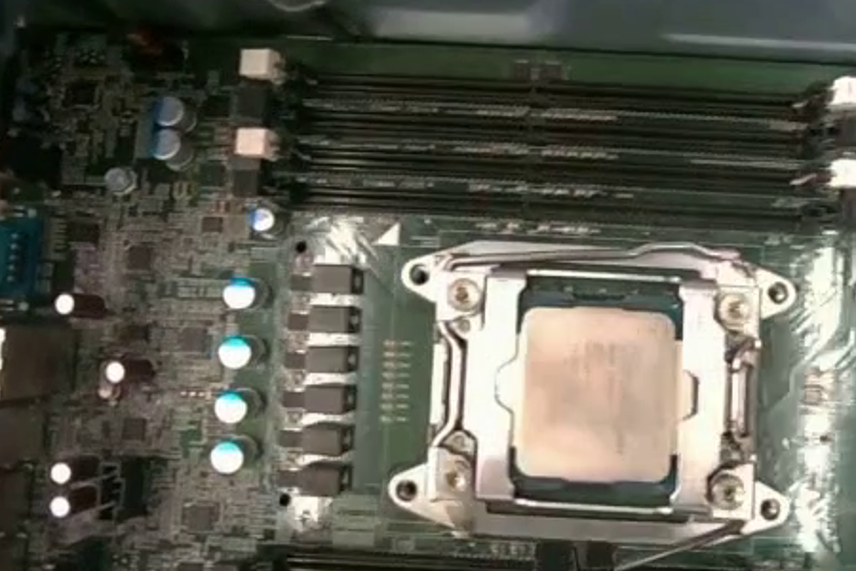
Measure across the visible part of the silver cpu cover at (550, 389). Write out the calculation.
Real size ~ 8.2 cm
Endpoints: (432, 385), (753, 396)
Size in pixels = sqrt((753 - 432)**2 + (396 - 385)**2) = 321 px
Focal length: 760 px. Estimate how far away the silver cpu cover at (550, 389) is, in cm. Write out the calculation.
Depth = focal length * real size / size in pixels = 760 * 8.2 / 321 = 19.4 cm
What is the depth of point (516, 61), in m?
0.20
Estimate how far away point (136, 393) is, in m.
0.20
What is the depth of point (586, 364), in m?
0.19
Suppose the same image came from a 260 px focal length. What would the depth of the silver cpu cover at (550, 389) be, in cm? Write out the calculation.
Depth = focal length * real size / size in pixels = 260 * 8.2 / 321 = 6.6 cm
